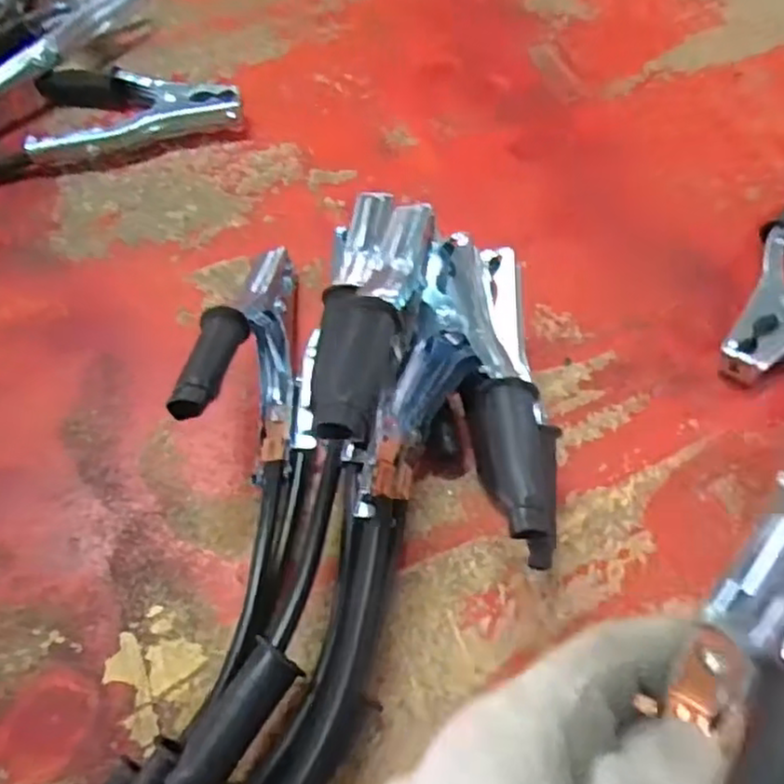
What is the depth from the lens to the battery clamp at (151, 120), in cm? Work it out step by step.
Opposite edges: (44, 96), (239, 90)
Real size across the line of sight ≈ 12.8 cm
Size in pixels = √((239 - 44)² + (96 - 90)²) = 195 px
Focal length ≈ 700 px
Depth = focal length · real size / size in pixels = 700 · 12.8 / 195 = 45.9 cm
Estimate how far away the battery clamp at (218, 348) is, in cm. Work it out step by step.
Opposite edges: (267, 251), (258, 481)
Real size across the line of sight ≈ 11.3 cm
Size in pixels = √((267 - 258)² + (481 - 251)²) = 230 px
Depth = focal length · real size / size in pixels = 700 · 11.3 / 230 = 34.4 cm
